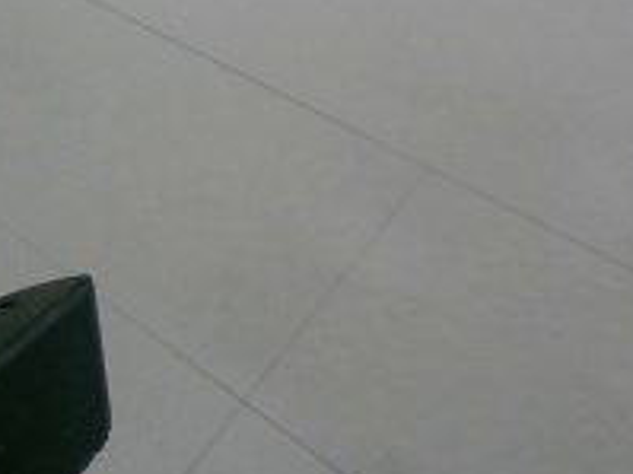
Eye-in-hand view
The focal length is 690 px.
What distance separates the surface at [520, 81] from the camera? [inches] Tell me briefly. The surface at [520, 81] appears at a camera distance of 9.2 inches.
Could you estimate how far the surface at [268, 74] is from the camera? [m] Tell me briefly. The depth of the surface at [268, 74] is 0.255 meters.
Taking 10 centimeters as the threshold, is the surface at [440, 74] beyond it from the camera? Yes
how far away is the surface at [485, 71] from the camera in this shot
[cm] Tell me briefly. From the lens, the surface at [485, 71] is about 23.7 centimeters away.
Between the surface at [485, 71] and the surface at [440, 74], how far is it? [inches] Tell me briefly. The surface at [440, 74] and the surface at [485, 71] are 0.6 inches apart.
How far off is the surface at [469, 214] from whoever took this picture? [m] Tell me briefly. Along the camera's viewing axis, the surface at [469, 214] is 0.211 meters out.
